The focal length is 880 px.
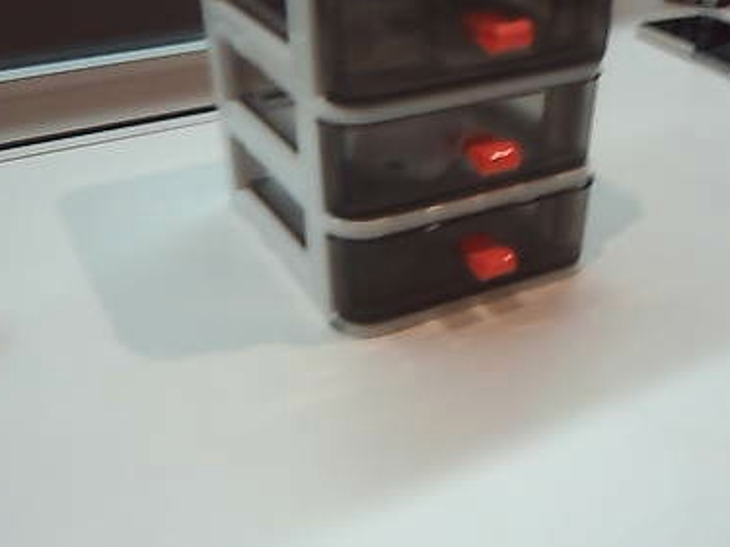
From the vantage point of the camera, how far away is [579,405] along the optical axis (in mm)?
336

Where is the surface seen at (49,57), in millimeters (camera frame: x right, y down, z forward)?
(-238, -163, 687)

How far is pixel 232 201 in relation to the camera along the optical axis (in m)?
0.492

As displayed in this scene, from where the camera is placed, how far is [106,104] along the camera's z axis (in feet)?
2.122

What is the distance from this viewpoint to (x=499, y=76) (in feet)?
1.162

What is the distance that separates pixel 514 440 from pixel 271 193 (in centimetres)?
20.2

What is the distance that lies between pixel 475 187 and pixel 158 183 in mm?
227

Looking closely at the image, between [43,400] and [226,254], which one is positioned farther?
[226,254]

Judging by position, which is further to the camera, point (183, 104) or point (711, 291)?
point (183, 104)

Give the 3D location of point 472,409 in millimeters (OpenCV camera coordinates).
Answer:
(41, 52, 337)

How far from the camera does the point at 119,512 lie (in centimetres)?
29.9

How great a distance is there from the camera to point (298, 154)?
373mm

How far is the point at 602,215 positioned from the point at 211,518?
0.277m

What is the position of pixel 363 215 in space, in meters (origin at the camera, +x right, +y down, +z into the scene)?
(-0.001, -0.024, 0.359)

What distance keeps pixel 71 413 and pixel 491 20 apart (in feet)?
0.727

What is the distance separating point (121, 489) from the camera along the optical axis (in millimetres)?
309

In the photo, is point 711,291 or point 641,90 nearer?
point 711,291

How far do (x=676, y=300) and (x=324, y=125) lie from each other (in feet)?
0.597

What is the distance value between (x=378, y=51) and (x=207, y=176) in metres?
0.231

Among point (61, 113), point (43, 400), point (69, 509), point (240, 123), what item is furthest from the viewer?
point (61, 113)

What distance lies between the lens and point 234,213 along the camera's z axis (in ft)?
1.608

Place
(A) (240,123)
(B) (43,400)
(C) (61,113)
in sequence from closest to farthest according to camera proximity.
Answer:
(B) (43,400)
(A) (240,123)
(C) (61,113)

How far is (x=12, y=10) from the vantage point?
662 millimetres
